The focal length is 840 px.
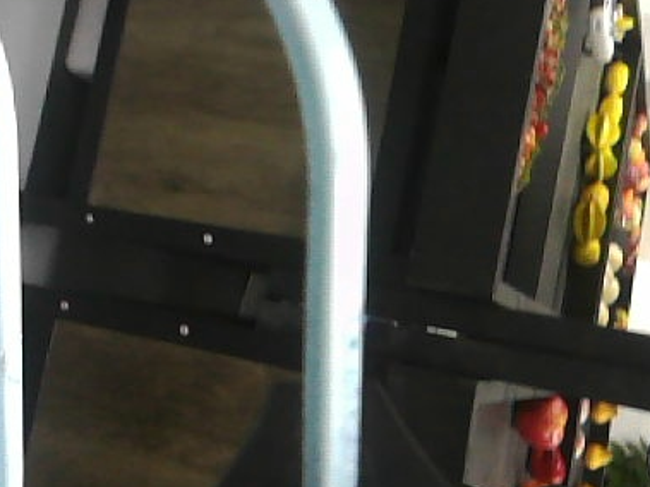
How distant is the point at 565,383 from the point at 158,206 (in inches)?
23.81

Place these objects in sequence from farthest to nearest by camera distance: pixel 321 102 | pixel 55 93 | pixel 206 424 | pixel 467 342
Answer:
1. pixel 55 93
2. pixel 206 424
3. pixel 467 342
4. pixel 321 102

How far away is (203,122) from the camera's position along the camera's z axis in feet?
3.812

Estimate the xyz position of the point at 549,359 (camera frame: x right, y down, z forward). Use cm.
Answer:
(23.1, 11.9, 87.1)

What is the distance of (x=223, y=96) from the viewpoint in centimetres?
115.5

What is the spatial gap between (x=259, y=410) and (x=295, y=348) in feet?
0.491

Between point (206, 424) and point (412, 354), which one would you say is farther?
point (206, 424)

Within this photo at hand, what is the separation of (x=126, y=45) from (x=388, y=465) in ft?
3.923

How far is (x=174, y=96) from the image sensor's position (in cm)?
117.8

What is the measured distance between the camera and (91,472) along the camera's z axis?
3.753 feet

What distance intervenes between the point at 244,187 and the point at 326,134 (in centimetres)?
105.4

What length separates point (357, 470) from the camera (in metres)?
0.090

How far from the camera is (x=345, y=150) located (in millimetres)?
88

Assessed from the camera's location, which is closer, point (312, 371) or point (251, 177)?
point (312, 371)

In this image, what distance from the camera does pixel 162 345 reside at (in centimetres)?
112.3

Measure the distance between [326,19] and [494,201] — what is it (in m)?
0.867

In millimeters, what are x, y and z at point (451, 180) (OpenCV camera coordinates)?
(144, -71, 952)

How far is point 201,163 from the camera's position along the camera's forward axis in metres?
1.158

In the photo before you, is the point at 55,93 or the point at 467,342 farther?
the point at 55,93

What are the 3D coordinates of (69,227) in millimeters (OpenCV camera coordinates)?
(-360, -23, 1183)

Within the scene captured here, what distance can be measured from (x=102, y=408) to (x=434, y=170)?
560mm

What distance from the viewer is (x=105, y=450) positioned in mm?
1140

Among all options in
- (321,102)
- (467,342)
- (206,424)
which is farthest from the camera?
(206,424)
